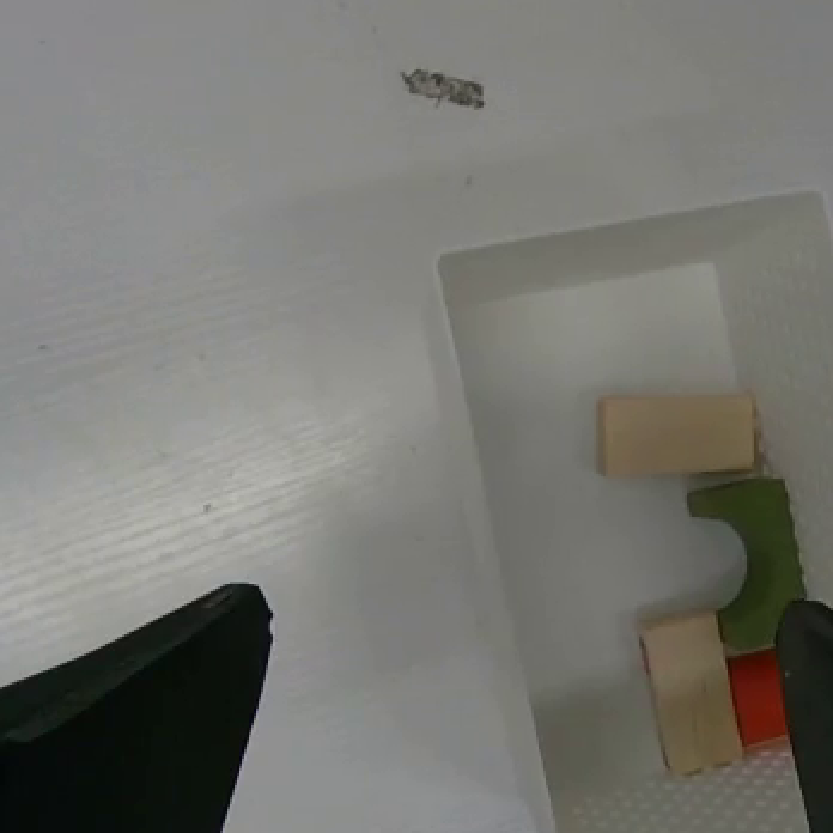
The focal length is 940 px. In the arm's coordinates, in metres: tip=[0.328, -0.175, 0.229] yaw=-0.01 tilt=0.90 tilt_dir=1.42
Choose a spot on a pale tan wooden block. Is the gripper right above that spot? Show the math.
Pale tan wooden block: pixel (647, 432)
Spot straight below the gripper: (443, 551)
Error right in the picture ≈ 0.074 m
Error up in the picture ≈ 0.046 m
Picture right, in the arm's axes = (cos(yaw), sin(yaw)) = (cos(-0.01), sin(-0.01)) = (1.000, -0.010)
Picture up, in the arm's axes = (-sin(yaw), cos(yaw)) = (0.010, 1.000)
Move = error right * picture right + error up * picture up = 0.074 * (1.000, -0.010) + 0.046 * (0.010, 1.000) = (0.074, 0.045) m
Target = tip + move = (0.328, -0.175) + (0.074, 0.045) = (0.402, -0.130) m
Distance to move = sqrt(0.074^2 + 0.045^2) = 0.087 m
Lined up (within 0.02 m)? 0.087 >= 0.02, so no
